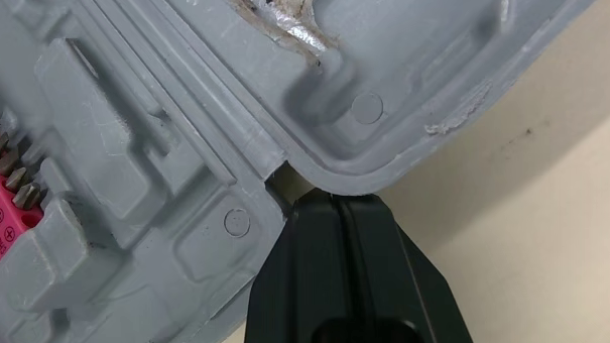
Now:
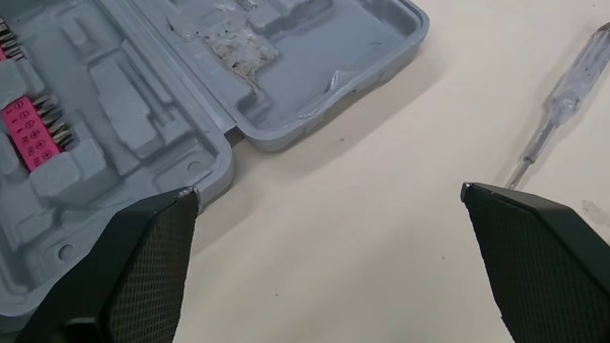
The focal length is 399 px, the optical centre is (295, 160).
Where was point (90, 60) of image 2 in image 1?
[42, 35]
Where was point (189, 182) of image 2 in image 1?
[217, 298]
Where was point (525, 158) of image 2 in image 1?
out of view
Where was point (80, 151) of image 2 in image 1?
[48, 227]
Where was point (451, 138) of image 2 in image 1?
out of view
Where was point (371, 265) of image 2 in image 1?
out of view
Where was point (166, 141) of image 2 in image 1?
[173, 189]
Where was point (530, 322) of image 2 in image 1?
on the gripper
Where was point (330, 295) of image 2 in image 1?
out of view
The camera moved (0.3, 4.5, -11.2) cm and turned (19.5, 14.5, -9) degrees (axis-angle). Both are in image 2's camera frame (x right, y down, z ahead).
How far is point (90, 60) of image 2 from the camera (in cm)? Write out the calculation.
Match in image 1: (42, 35)
Lens distortion: small
Without the rotation = (42, 35) rotated by (-19.5, -14.5, 9) degrees = (-86, 112)
Parallax in x = -86 - 90 = -176 px
Pixels from centre = -86 - 295 = -381 px
Depth = (focal length * move right - pixels from centre * move ahead) / parallax = (399 * 0.3 - (-381) * (-11.2)) / (-176) = (119.7 - 4267.2) / (-176) = -4147.5 / (-176) = 23.6 cm
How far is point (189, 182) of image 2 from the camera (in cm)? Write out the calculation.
Match in image 1: (217, 298)
Lens distortion: small
Without the rotation = (217, 298) rotated by (-19.5, -14.5, 9) degrees = (31, 476)
Parallax in y = 476 - 182 = 294 px
Pixels from centre = 476 - 160 = 316 px
Depth = (focal length * move down - pixels from centre * move ahead) / parallax = (399 * 4.5 - 316 * (-11.2)) / 294 = (1795.5 - (-3539.2)) / 294 = 5334.7 / 294 = 18.1 cm
